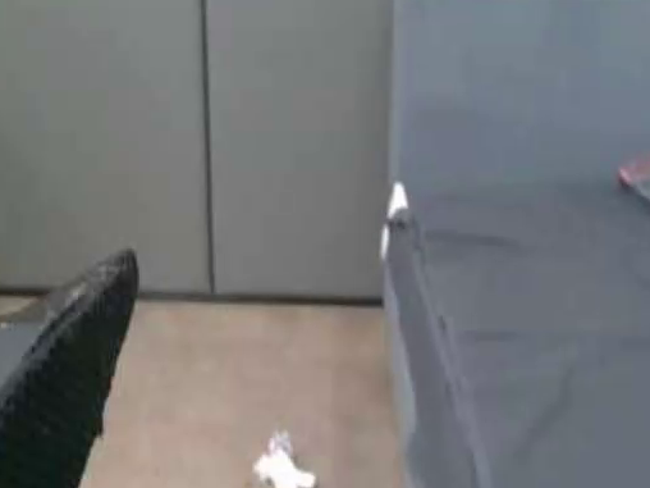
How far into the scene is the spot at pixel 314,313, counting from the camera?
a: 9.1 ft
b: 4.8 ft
b

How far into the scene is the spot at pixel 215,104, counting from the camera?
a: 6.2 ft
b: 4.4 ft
b

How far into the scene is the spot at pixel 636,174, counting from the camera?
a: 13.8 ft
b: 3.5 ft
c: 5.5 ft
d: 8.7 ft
b

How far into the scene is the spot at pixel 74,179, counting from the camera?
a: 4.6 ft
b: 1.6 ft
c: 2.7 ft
a

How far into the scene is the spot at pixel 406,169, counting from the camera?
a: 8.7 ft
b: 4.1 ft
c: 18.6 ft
b

